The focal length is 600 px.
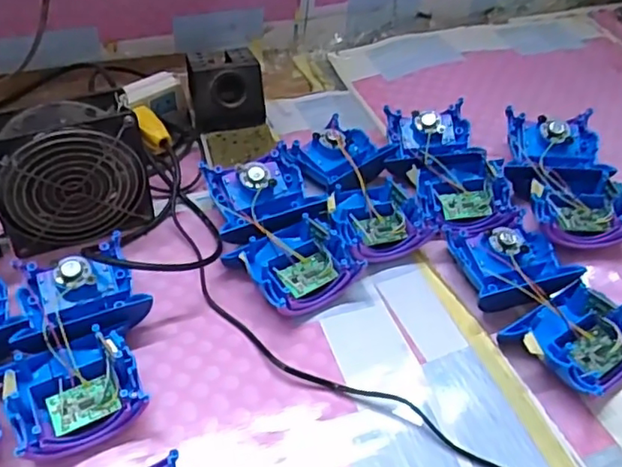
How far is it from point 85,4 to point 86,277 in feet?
1.106

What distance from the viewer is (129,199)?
51.1 centimetres

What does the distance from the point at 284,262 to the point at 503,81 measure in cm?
38.8

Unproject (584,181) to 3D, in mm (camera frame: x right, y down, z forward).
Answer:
(255, -49, 563)

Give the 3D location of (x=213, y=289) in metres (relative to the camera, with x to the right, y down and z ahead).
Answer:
(-0.080, 0.046, 0.491)

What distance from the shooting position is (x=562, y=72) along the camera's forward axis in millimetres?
731

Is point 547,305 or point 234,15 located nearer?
point 547,305

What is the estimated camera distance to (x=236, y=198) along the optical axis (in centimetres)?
52.7

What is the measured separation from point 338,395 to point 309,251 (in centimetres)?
12.4

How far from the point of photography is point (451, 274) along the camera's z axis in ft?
1.688

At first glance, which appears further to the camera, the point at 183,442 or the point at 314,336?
the point at 314,336

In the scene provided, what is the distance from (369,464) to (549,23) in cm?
68.6

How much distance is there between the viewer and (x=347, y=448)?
1.328ft

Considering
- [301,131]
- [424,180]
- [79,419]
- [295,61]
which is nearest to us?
[79,419]

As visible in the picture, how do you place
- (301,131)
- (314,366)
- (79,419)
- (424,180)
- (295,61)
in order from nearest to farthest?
1. (79,419)
2. (314,366)
3. (424,180)
4. (301,131)
5. (295,61)

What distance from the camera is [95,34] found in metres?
0.638

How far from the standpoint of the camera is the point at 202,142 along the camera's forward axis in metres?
0.598

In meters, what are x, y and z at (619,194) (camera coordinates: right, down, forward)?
(0.265, -0.033, 0.521)

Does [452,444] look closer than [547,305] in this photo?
Yes

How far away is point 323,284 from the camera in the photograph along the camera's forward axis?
48.0 cm

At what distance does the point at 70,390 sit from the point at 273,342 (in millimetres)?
145

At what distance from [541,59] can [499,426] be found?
49.8 cm

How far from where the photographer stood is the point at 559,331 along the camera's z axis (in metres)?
0.457
